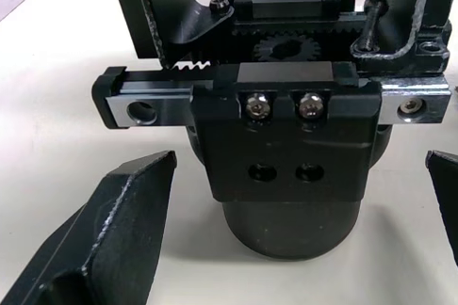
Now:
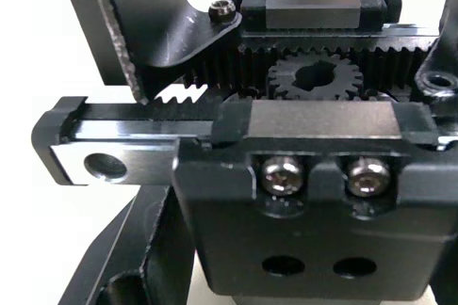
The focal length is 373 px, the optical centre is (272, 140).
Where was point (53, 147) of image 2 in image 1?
[107, 98]
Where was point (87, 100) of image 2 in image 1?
[126, 69]
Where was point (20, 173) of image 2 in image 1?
[55, 145]
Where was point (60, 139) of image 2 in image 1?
[112, 93]
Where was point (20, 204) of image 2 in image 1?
[57, 168]
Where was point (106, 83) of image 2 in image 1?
[139, 57]
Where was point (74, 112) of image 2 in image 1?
[119, 76]
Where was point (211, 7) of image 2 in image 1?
[211, 2]
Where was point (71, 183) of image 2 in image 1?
[116, 126]
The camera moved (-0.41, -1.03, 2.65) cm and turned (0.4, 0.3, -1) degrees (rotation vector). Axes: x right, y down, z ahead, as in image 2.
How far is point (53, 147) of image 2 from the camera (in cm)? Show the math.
Match in image 1: (107, 98)
Lens distortion: small
Corrected for the turn = (107, 98) rotated by (-0.4, -0.3, 1) degrees = (106, 98)
Disparity in x = 106 - 53 = 53 px
Pixels from centre = 106 - 272 = -166 px
Depth = (focal length * move right - pixels from centre * move ahead) / disparity = (373 * (-0.41) - (-166) * 2.65) / 53 = (-152.93 - (-439.9)) / 53 = 286.97 / 53 = 5.4 cm
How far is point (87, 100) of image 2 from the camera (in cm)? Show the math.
Match in image 1: (126, 69)
Lens distortion: small
Corrected for the turn = (126, 69) rotated by (-0.4, -0.3, 1) degrees = (125, 69)
Disparity in x = 125 - 87 = 38 px
Pixels from centre = 125 - 272 = -147 px
Depth = (focal length * move right - pixels from centre * move ahead) / disparity = (373 * (-0.41) - (-147) * 2.65) / 38 = (-152.93 - (-389.55)) / 38 = 236.62 / 38 = 6.2 cm
